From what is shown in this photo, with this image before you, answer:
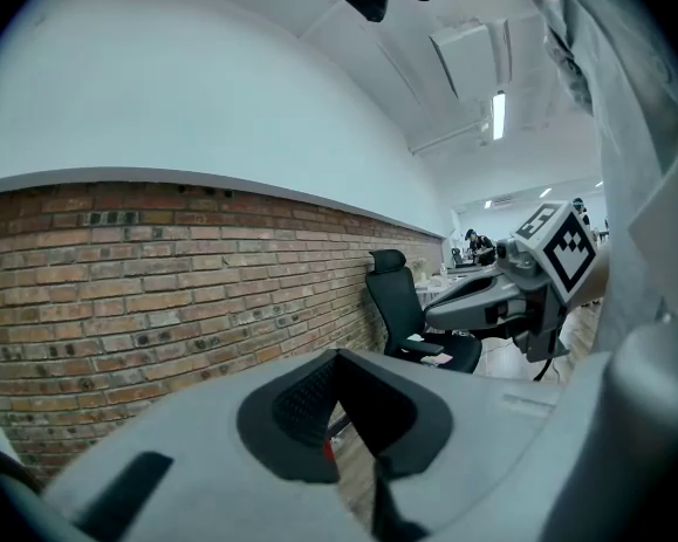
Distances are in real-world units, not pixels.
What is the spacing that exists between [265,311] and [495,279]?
77.0 cm

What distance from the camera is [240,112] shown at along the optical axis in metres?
0.53

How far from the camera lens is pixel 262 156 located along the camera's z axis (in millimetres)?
609

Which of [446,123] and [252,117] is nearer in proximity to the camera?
[252,117]

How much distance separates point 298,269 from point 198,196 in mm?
558

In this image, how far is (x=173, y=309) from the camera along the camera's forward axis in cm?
46.5

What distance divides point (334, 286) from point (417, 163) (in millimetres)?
2809

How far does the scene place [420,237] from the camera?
8.237ft

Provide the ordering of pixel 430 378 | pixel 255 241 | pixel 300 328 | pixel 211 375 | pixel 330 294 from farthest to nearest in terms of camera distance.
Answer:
pixel 330 294, pixel 300 328, pixel 255 241, pixel 211 375, pixel 430 378

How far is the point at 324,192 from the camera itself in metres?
0.86

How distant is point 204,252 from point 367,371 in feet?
2.35

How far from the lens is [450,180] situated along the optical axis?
321.4cm

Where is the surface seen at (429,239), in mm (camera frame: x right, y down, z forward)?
(1578, -545, 2886)

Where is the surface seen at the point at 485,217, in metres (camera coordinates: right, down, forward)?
(3.927, -1.408, 3.865)

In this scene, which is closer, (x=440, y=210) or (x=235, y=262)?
(x=235, y=262)

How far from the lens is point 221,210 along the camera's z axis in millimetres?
615

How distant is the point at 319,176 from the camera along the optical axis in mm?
840

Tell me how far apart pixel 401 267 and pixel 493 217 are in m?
4.58

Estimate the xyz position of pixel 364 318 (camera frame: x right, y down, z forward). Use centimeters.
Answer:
(18.7, 34.8, 125.2)

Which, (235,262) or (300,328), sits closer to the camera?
(235,262)

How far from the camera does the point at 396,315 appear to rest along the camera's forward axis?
44.72 inches

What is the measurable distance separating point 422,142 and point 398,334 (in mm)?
2851

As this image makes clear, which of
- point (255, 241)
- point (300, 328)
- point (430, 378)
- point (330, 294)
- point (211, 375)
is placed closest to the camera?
point (430, 378)
